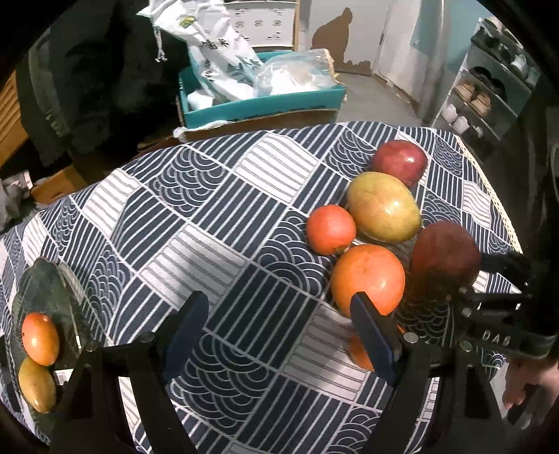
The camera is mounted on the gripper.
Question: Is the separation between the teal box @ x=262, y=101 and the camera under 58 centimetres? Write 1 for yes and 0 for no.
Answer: 1

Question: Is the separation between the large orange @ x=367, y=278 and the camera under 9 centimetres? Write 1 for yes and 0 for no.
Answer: 0

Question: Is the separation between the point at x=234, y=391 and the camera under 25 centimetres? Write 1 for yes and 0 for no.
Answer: 1

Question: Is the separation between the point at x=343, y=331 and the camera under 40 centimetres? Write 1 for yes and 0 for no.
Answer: 1

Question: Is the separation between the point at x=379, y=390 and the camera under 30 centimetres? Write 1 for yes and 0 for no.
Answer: 1

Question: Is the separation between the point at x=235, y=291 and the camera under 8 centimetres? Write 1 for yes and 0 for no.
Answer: 0

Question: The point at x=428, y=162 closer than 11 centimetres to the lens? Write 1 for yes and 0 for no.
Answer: 0

